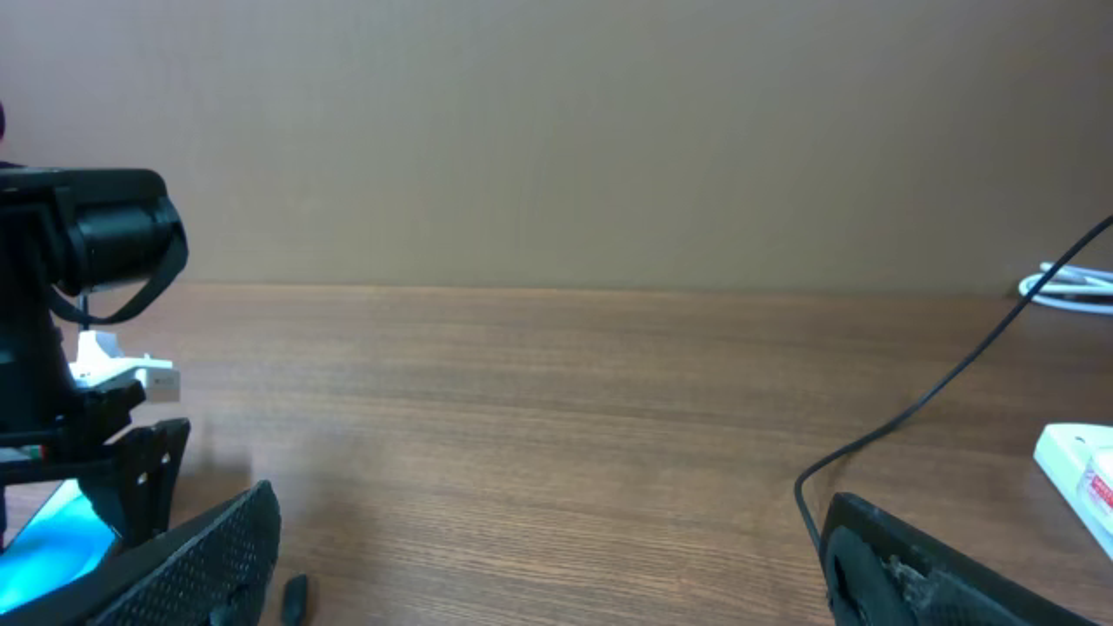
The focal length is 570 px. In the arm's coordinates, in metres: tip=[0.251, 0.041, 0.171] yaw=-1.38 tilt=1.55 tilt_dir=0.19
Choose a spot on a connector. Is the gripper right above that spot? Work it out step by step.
Connector: pixel (298, 597)
Spot straight below the gripper: below the image
Offset right in the image ≈ -0.146 m
Offset up in the image ≈ 0.128 m
Image right, in the arm's axes = (cos(yaw), sin(yaw)) = (cos(-1.38), sin(-1.38)) = (0.190, -0.982)
Image up, in the arm's axes = (-sin(yaw), cos(yaw)) = (0.982, 0.190)
Move = offset right × image right + offset up × image up = -0.146 × (0.190, -0.982) + 0.128 × (0.982, 0.190) = (0.098, 0.168) m
New position = tip + move = (0.251, 0.041) + (0.098, 0.168) = (0.349, 0.209) m
Length of the move = √(0.098² + 0.168²) = 0.194 m
Lined up (within 0.02 m)? 0.194 ≥ 0.02, so no
